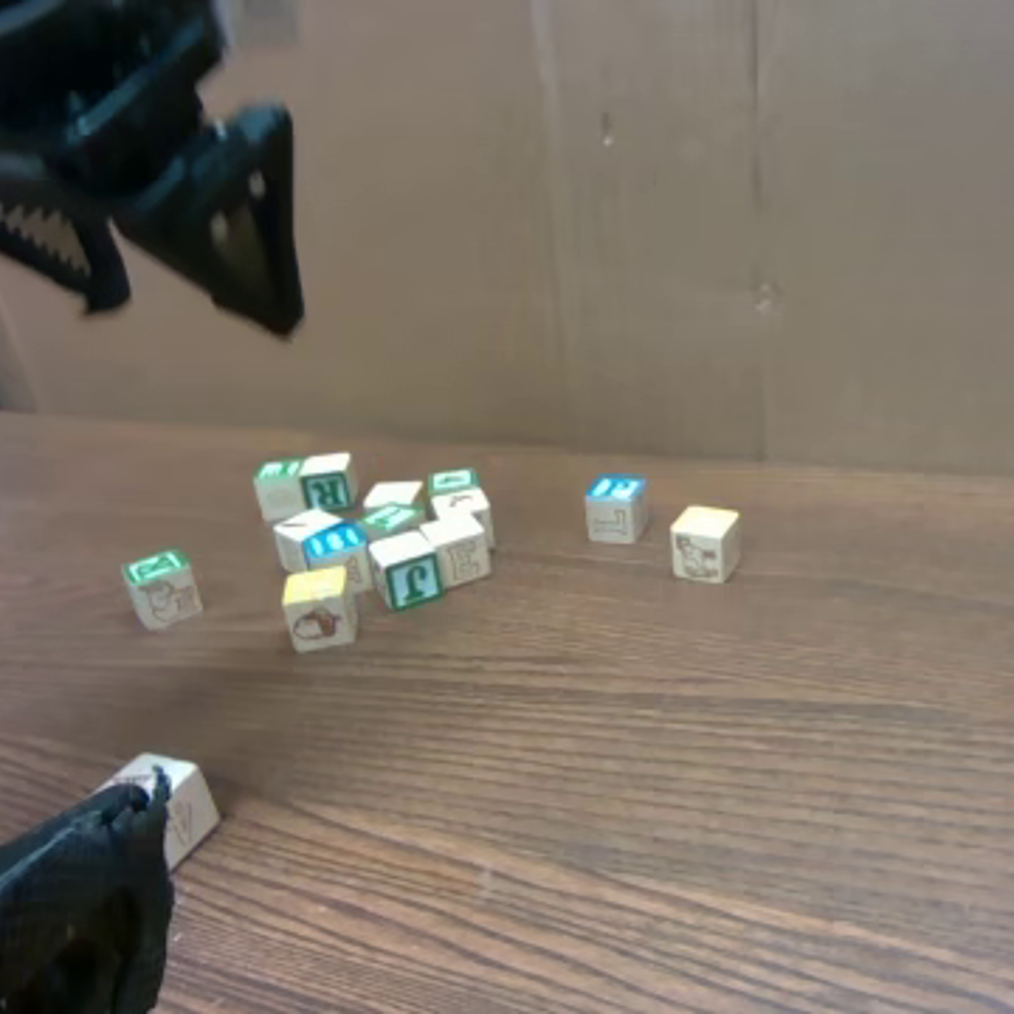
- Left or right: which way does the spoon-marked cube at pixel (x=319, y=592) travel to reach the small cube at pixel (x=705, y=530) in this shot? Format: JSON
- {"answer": "right"}
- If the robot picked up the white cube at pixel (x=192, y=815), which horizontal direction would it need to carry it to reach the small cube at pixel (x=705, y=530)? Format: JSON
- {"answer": "right"}
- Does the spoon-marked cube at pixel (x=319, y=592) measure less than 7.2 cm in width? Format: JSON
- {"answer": true}
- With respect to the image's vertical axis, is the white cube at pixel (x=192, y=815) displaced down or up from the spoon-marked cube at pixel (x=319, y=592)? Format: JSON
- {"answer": "down"}
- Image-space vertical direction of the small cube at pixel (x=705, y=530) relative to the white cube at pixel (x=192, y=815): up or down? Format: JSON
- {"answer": "up"}
